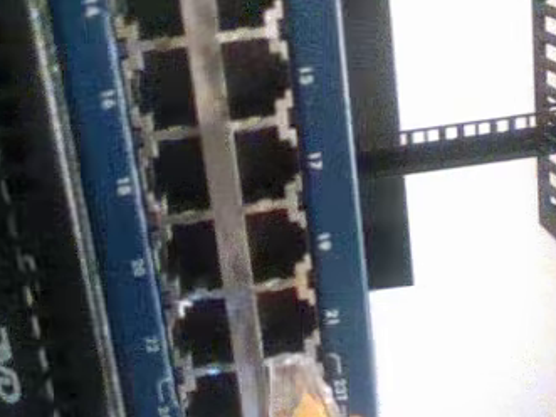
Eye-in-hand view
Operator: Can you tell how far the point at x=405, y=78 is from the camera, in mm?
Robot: 2042 millimetres
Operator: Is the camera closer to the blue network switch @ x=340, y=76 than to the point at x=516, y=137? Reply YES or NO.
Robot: YES
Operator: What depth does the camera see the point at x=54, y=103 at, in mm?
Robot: 152 millimetres
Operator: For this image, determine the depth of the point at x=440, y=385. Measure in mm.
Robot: 2074 millimetres
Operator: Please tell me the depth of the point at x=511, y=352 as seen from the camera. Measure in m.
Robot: 2.077 metres
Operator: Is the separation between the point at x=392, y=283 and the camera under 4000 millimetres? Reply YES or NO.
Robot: YES
